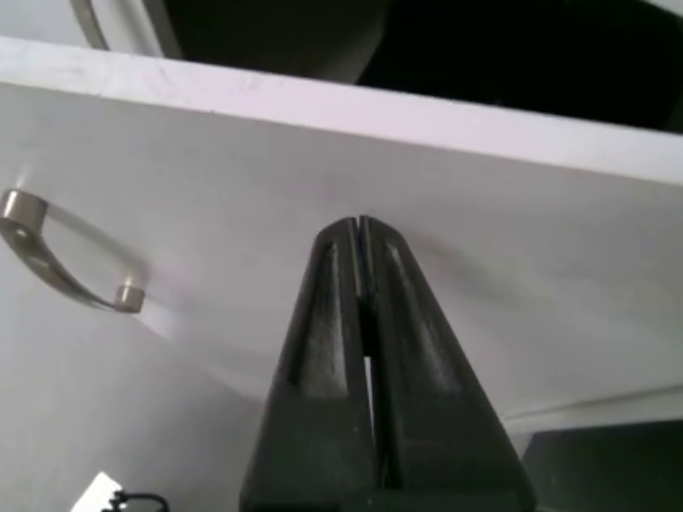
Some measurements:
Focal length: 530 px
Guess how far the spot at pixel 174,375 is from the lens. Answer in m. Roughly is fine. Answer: 0.82 m.
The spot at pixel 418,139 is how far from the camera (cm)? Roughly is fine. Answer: 12 cm.
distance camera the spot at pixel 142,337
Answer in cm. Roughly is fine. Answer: 83 cm.
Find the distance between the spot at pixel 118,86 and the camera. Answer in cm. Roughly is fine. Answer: 12 cm.
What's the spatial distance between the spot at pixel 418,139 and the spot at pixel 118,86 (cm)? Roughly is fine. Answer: 7 cm.
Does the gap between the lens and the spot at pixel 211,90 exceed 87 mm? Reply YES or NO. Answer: YES.
